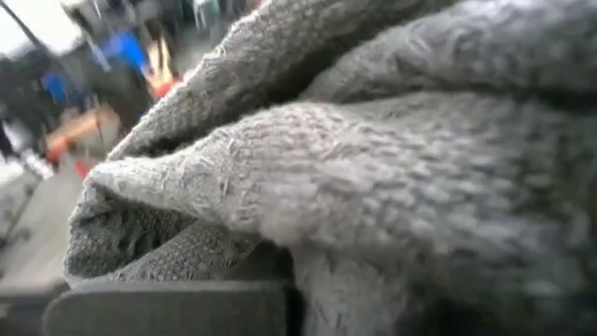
Q: Which of pixel column 270, row 274 and pixel column 39, row 294 is at the greater distance from the camera?
A: pixel column 270, row 274 B: pixel column 39, row 294
A: B
Q: Please tell me the depth of pixel column 57, row 318 as seen from the camera.
A: 1.4 inches B: 2.0 inches C: 0.9 inches D: 3.0 inches
A: A
Q: How far off is pixel column 90, row 303 from whoever took this picture?
A: 1.3 inches B: 2.7 inches
A: A
